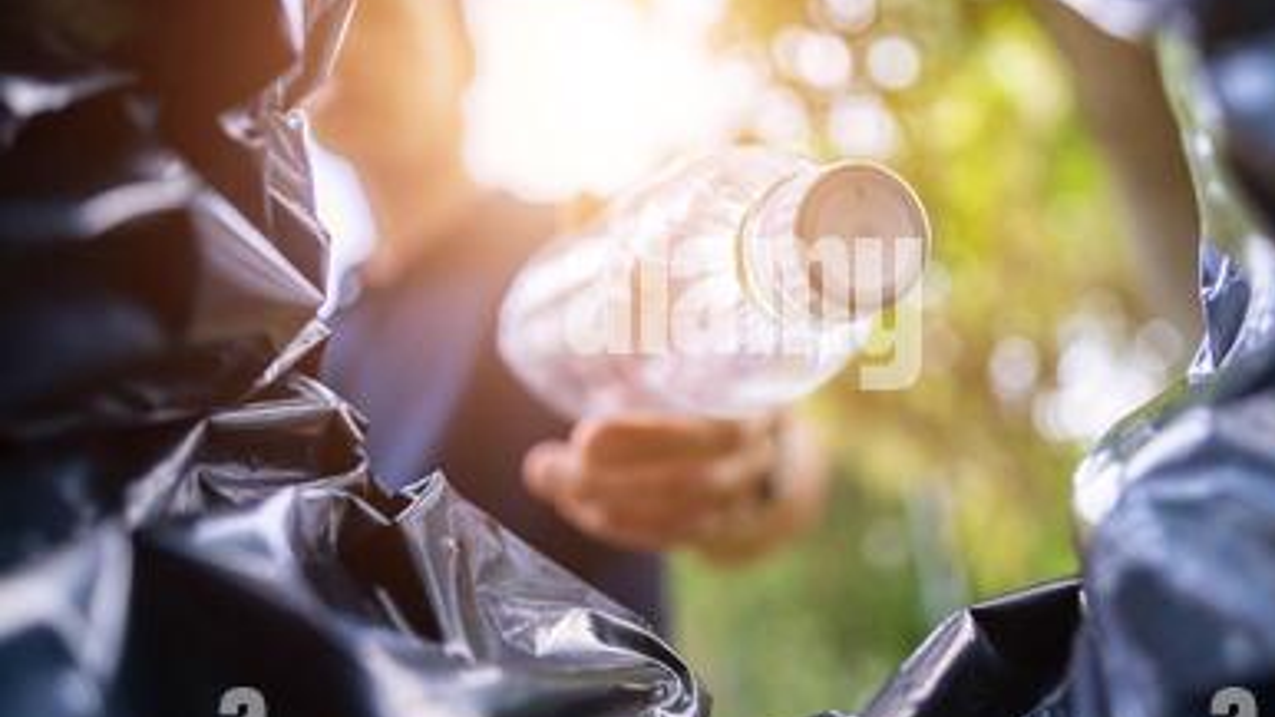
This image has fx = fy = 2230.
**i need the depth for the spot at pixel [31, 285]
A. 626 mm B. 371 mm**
B

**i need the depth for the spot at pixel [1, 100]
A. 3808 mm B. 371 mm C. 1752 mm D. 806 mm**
B

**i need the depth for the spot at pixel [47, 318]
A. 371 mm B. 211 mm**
A

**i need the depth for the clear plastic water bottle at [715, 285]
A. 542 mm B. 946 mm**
A

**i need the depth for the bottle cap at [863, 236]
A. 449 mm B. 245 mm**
A

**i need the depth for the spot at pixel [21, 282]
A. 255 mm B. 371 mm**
B

